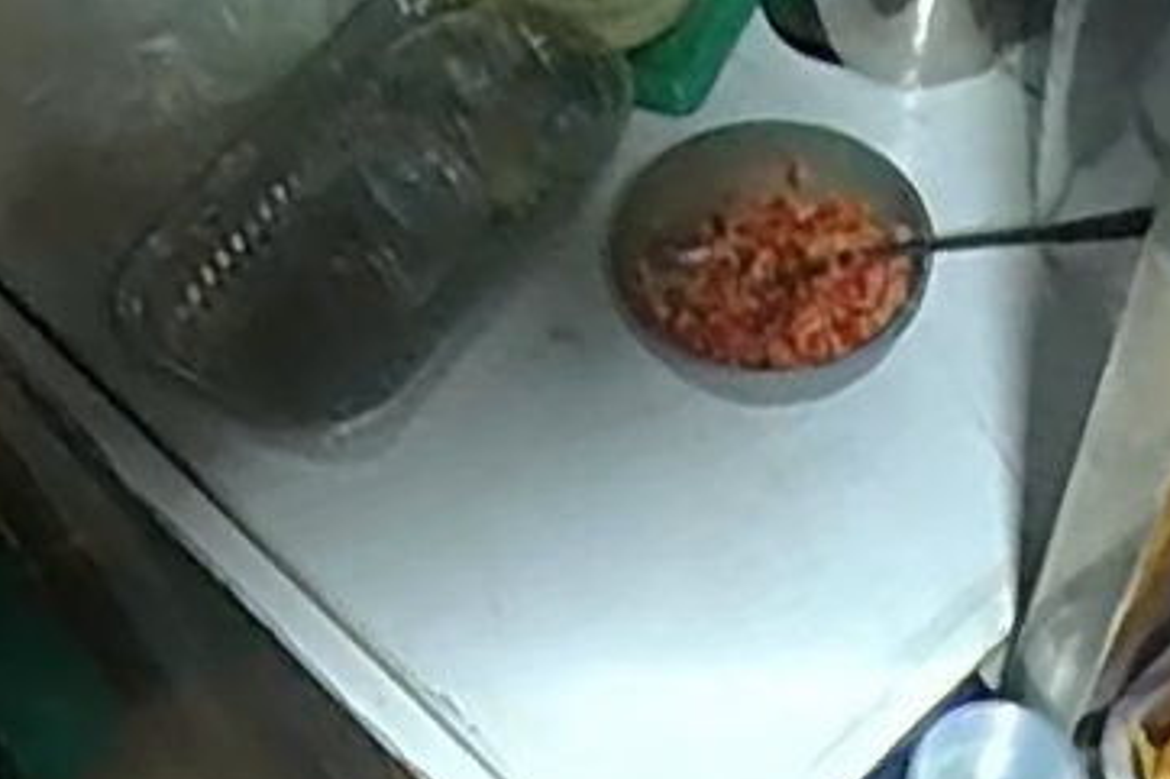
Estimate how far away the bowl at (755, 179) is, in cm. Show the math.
Opposite edges: (605, 266), (930, 266)
Physical size ≈ 12.2 cm
Apparent size = 930 - 605 = 325 px
Focal length ≈ 1820 px
Distance = focal length · physical size / apparent size = 1820 · 12.2 / 325 = 68.3 cm
